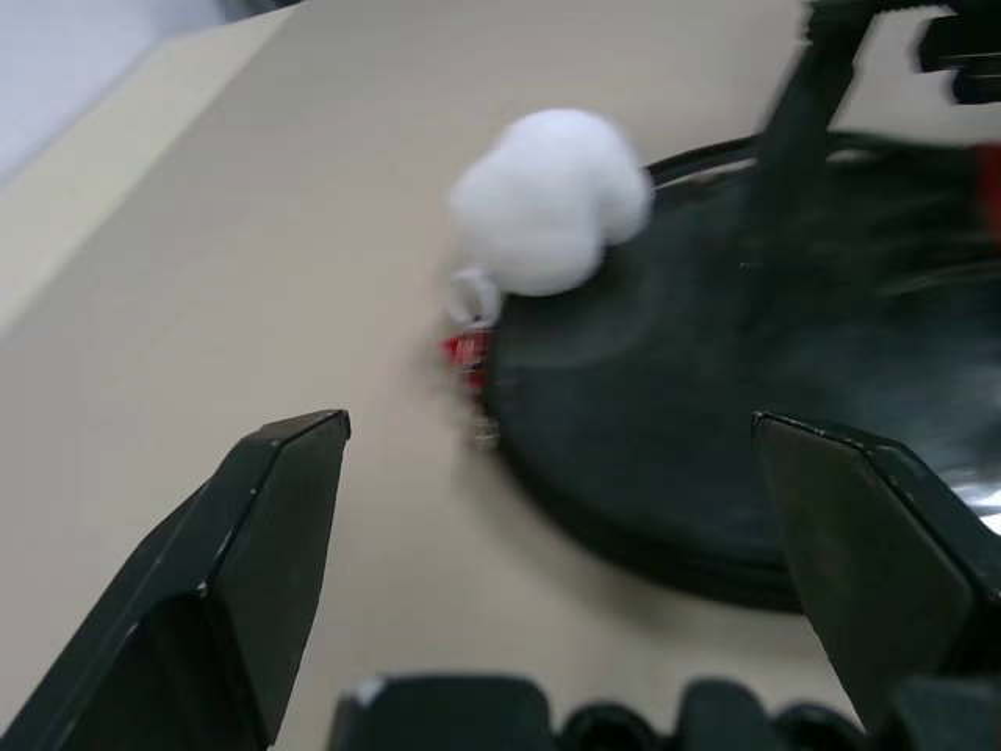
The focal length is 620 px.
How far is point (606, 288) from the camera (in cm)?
21.2
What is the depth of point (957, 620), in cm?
6.0
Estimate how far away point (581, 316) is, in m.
0.21
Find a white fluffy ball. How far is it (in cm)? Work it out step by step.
Pixel: (549, 199)
Endpoints: (480, 268), (620, 133)
Size in pixels = √((620 - 480)² + (268 - 133)²) = 194 px
Actual size ≈ 6.3 cm
Depth = focal length × actual size / size in pixels = 620 × 6.3 / 194 = 20.1 cm
